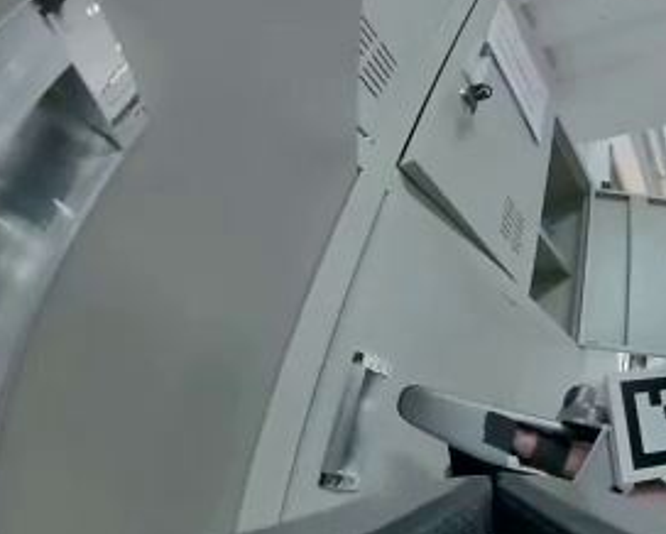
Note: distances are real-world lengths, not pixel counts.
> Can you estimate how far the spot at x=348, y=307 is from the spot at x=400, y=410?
around 10.2 centimetres
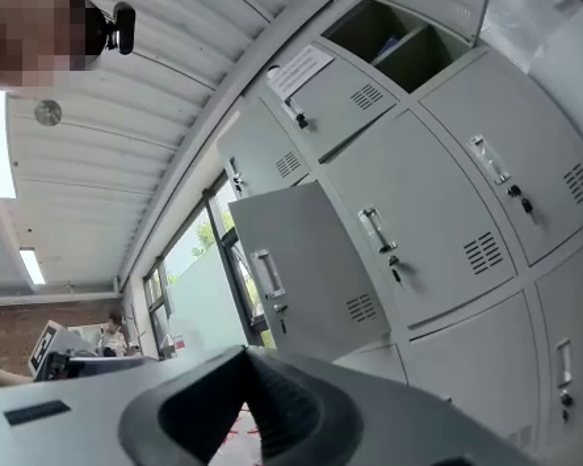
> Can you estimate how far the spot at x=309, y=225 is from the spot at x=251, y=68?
around 154.1 centimetres
